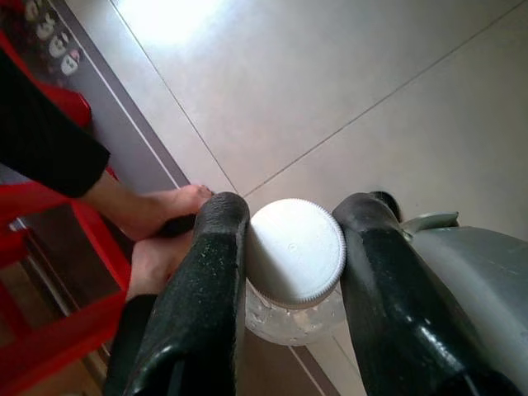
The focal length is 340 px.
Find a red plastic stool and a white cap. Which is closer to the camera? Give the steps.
Red plastic stool: pixel (34, 365), depth ≈ 46.7 cm
White cap: pixel (295, 241), depth ≈ 8.6 cm
Comparison: 8.6 < 46.7
Closer to the camera: white cap
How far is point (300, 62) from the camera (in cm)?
62.2
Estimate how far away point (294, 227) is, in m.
0.089
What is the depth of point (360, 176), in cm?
62.0
